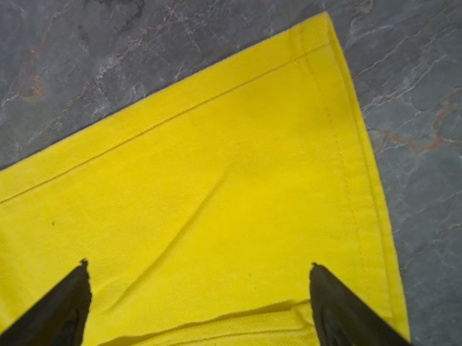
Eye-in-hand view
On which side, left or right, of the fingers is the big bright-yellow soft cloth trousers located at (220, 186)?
Right

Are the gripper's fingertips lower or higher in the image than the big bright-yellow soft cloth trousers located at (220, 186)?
Lower

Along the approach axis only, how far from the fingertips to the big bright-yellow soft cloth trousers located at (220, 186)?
7 cm

